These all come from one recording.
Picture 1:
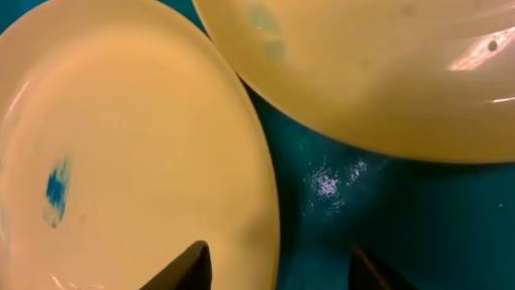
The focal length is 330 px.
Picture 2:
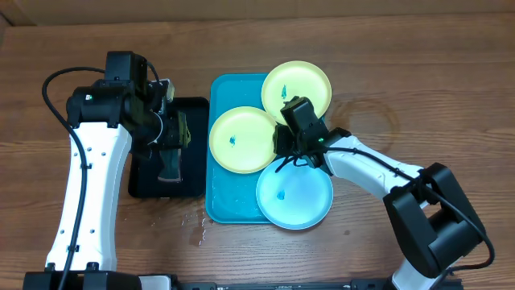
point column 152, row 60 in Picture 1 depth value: 15 cm
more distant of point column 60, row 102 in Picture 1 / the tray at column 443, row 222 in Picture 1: Point column 60, row 102 in Picture 1
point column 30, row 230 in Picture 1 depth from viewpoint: 18 cm
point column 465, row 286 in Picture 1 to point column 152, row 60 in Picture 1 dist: 15 cm
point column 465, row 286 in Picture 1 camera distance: 10 cm
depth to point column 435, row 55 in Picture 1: 10 cm
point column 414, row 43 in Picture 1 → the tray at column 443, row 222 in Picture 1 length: 6 cm
